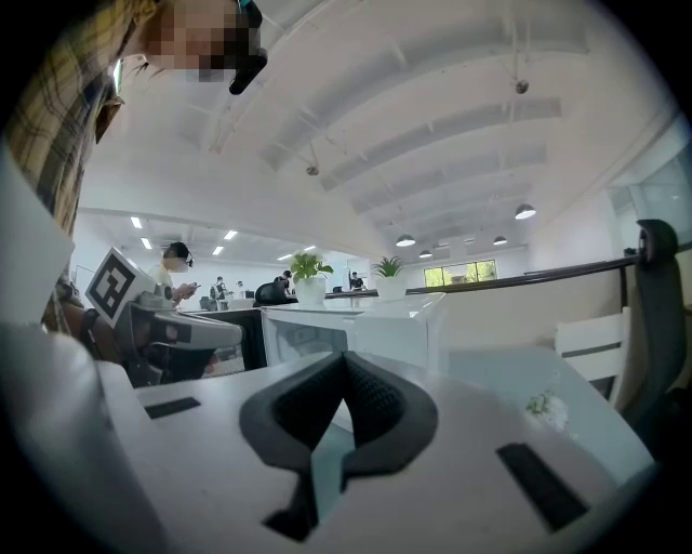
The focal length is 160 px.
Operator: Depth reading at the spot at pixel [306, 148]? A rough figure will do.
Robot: 2.5 m
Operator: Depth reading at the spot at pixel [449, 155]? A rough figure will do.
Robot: 2.6 m
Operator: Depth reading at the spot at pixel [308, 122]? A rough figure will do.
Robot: 1.9 m
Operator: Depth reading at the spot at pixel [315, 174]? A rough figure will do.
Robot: 2.3 m
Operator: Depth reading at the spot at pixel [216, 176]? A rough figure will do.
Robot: 2.1 m
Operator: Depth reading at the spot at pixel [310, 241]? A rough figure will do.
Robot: 3.7 m
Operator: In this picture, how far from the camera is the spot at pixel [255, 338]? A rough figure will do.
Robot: 0.4 m
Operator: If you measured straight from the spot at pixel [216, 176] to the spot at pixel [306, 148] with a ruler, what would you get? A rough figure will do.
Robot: 1.6 m
